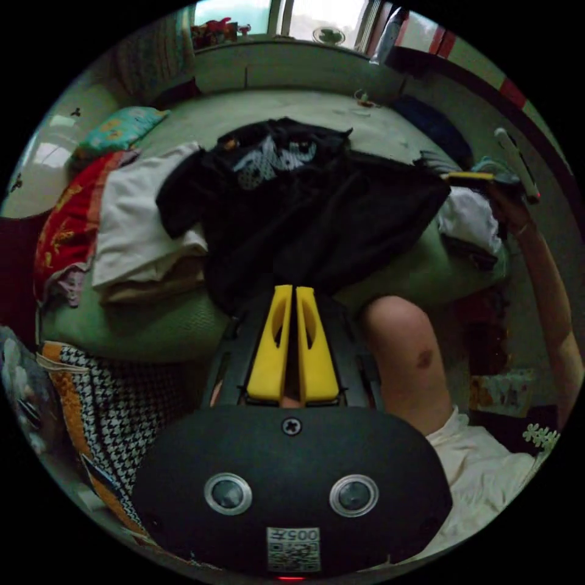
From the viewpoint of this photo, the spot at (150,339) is 28.0 centimeters away.
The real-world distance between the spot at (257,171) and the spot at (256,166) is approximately 1.2 centimeters.
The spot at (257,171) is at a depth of 29.7 centimeters.
